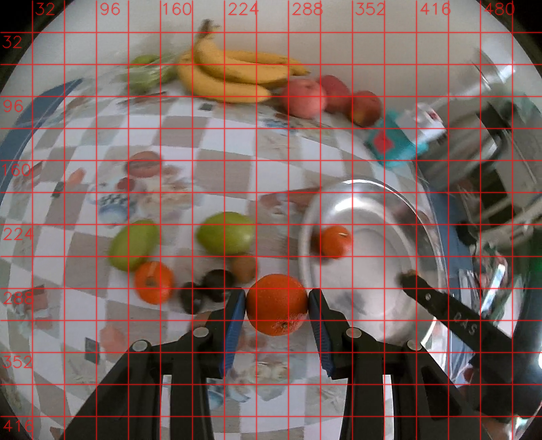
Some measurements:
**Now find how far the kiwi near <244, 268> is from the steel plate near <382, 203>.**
211 millimetres

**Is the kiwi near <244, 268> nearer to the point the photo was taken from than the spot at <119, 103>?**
yes

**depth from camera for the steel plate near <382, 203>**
261 millimetres

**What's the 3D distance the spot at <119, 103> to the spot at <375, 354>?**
415 millimetres

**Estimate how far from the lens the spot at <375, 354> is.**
60 millimetres

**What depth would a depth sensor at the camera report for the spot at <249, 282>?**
175 millimetres

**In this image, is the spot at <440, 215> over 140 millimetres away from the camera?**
yes

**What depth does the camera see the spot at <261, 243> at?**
205 millimetres

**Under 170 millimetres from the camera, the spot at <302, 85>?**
no

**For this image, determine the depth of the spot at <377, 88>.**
331 millimetres

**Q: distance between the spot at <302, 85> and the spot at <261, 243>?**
248 millimetres

